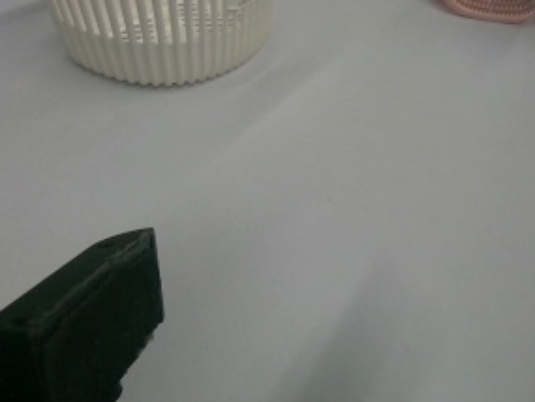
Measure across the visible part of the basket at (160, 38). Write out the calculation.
Physical size ≈ 12.5 cm
Opposite edges: (62, 38), (265, 38)
Size in pixels = 265 - 62 = 203 px
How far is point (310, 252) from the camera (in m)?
0.199
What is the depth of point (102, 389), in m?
0.069
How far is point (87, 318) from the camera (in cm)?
6.4
